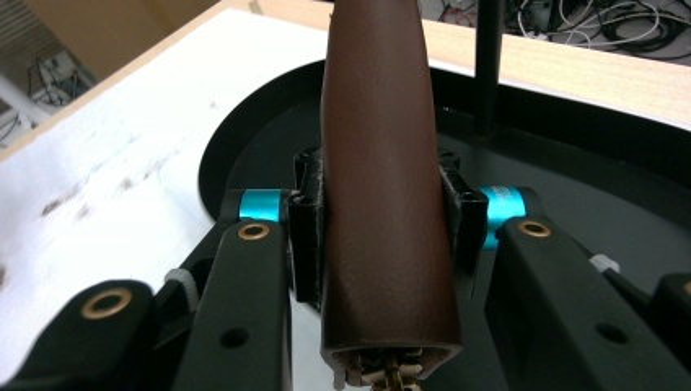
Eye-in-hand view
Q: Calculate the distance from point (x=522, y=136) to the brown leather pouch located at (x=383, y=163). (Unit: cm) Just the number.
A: 14.5
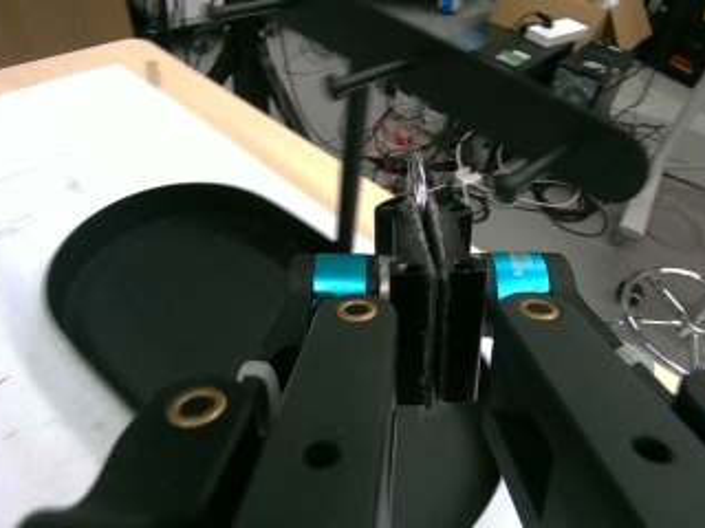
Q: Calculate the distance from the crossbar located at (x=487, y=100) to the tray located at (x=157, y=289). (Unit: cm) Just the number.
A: 24.9
